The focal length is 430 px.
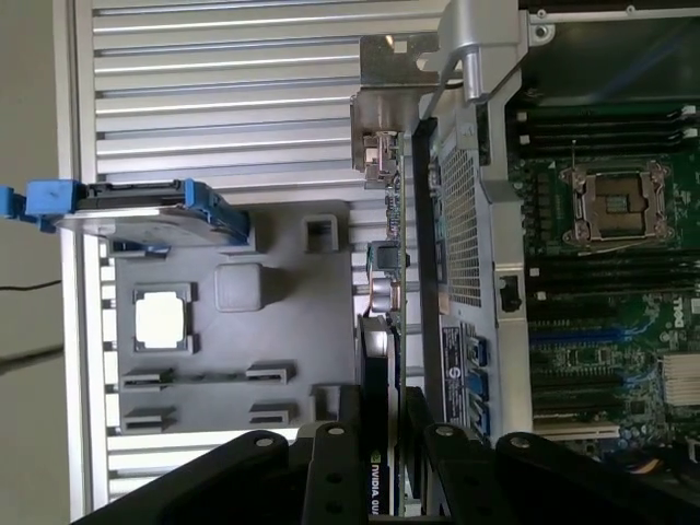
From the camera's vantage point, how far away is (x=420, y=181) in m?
0.383

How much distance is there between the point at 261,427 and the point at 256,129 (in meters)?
0.275

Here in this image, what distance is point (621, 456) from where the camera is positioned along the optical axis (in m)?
0.371

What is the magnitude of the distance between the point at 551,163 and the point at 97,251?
1.395ft

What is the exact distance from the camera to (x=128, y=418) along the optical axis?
0.371 m

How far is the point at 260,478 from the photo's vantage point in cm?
10.0

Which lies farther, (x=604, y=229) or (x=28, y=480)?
(x=28, y=480)

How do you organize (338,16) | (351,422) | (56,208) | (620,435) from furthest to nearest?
(338,16) → (620,435) → (56,208) → (351,422)

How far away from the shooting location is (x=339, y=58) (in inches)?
16.13

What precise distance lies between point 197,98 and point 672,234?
0.455 m

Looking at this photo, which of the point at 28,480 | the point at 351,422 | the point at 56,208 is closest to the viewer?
the point at 351,422

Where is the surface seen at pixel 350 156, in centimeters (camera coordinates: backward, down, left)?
(-40.7, -10.4, 0.0)

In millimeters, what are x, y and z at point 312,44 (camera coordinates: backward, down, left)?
(-410, -213, 37)

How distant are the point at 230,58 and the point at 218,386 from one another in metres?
0.309

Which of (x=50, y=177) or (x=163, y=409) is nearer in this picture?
(x=163, y=409)

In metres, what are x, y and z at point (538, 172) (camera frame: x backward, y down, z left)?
(-0.384, -0.085, -0.168)

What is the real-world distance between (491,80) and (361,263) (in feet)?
0.671

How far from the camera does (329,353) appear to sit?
1.305 ft

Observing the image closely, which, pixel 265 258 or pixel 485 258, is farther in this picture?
pixel 265 258

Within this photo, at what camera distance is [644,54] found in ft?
0.971

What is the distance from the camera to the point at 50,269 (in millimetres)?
1259

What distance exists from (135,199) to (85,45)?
0.885 feet

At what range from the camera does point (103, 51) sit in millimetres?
412
